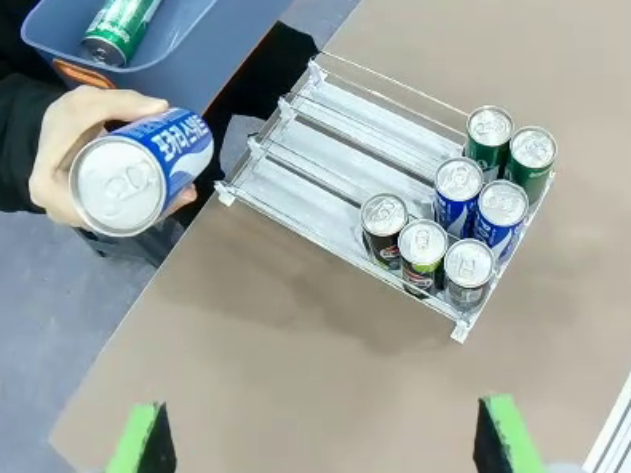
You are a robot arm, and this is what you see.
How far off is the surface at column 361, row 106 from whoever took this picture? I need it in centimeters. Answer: Approximately 79.6 centimeters.
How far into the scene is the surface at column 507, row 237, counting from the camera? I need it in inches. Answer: Approximately 22.9 inches.
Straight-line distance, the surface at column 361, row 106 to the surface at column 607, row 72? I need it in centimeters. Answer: Approximately 37.5 centimeters.
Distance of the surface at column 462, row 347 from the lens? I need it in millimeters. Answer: Approximately 660 millimeters.
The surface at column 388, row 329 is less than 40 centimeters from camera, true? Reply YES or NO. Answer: NO.
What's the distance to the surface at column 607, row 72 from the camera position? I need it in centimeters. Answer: Approximately 75.3 centimeters.
